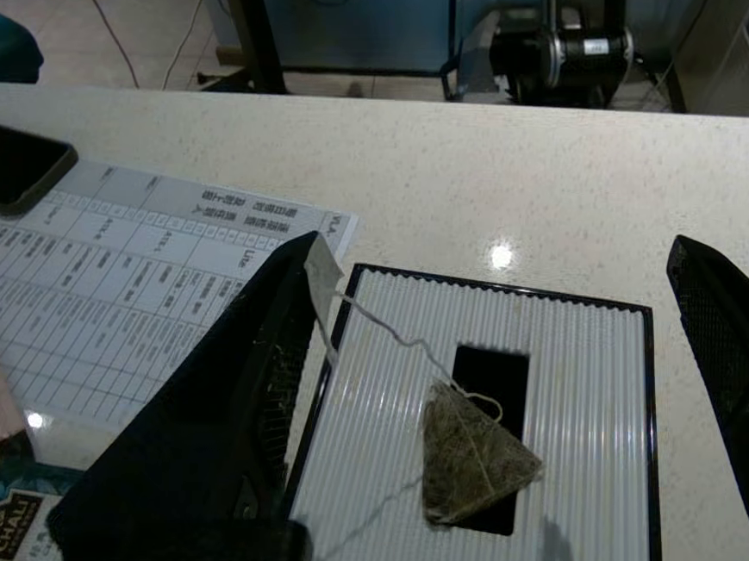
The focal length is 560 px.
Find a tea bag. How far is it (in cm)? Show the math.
Pixel: (475, 458)
Edge pixels: (428, 393), (492, 506)
Span in pixels = sqrt((492 - 428)^2 + (506 - 393)^2) = 130 px
Actual span ≈ 4.8 cm
Distance from the camera = focal length * actual span / span in pixels = 560 * 4.8 / 130 = 20.7 cm
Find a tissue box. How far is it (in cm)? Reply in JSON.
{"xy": [588, 445], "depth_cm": 21.5}
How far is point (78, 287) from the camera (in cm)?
42.2
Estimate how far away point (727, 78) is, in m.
1.401
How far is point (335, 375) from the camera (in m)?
0.235
